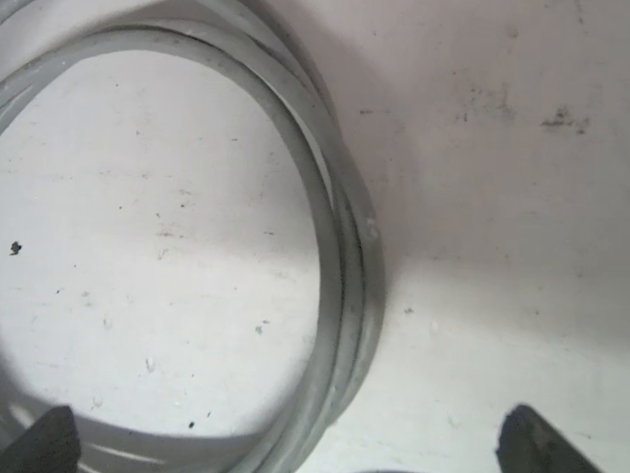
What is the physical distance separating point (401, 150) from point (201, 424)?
0.357 ft

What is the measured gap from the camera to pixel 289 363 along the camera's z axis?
0.162m

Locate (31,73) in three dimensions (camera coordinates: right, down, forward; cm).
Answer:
(-10.7, -5.8, 16.7)

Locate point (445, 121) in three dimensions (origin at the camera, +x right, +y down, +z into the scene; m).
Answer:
(0.041, -0.035, 0.147)

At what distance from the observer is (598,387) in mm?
145

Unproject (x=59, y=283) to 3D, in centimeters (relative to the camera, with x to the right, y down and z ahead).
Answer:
(-9.6, 1.6, 17.7)

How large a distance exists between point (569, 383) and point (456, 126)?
0.249 feet

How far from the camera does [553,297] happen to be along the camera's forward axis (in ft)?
0.478

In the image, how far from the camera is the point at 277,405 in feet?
0.536

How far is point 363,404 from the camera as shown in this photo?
0.158 m

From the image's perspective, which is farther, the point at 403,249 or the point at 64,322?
the point at 64,322

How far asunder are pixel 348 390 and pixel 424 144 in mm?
75

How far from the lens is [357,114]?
15.2 centimetres

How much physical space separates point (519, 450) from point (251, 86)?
11.6cm

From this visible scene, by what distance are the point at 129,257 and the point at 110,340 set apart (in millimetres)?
29

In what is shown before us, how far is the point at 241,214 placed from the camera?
0.162m

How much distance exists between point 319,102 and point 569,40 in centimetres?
7.7

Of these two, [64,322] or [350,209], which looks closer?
[350,209]

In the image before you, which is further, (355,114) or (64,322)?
(64,322)

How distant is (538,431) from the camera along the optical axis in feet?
0.301

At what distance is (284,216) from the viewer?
159 mm
